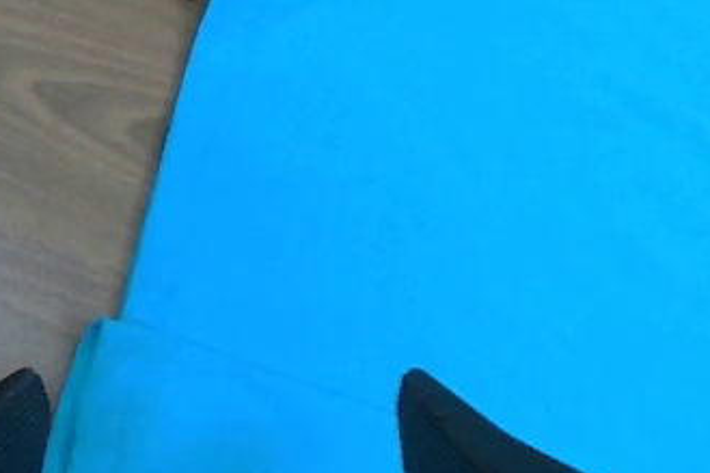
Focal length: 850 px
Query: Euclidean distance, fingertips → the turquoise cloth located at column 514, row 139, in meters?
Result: 0.171 m
